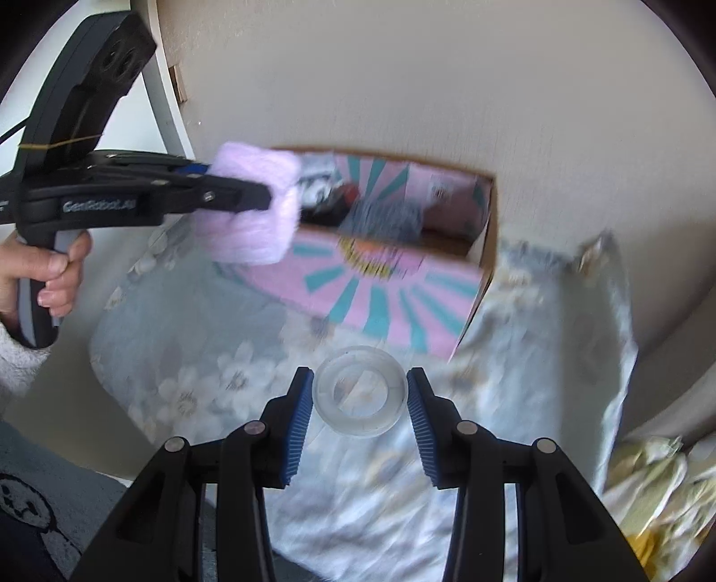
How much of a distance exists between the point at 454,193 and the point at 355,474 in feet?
0.931

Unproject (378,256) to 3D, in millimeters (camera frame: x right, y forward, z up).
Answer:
(13, 178, 32)

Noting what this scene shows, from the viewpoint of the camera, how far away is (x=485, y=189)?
0.806ft

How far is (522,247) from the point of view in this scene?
28.9 cm

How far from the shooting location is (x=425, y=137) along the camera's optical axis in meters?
0.249

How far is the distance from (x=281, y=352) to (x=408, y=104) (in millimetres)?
280

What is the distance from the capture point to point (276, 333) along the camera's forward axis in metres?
0.252

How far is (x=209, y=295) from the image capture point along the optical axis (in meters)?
0.289

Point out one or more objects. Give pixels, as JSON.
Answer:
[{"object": "fuzzy pale sleeve", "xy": [18, 367]}]

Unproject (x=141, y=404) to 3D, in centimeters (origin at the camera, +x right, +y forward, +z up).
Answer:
(-22.3, 20.4, -10.1)

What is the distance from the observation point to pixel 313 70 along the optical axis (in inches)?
8.89

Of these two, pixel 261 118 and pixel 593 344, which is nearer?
pixel 593 344

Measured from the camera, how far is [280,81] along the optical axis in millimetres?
247

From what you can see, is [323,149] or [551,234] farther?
[323,149]

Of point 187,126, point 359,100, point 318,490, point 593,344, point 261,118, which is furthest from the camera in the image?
point 187,126

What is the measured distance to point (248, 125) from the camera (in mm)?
312

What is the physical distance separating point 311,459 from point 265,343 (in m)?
0.115

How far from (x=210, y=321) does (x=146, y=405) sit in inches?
4.70
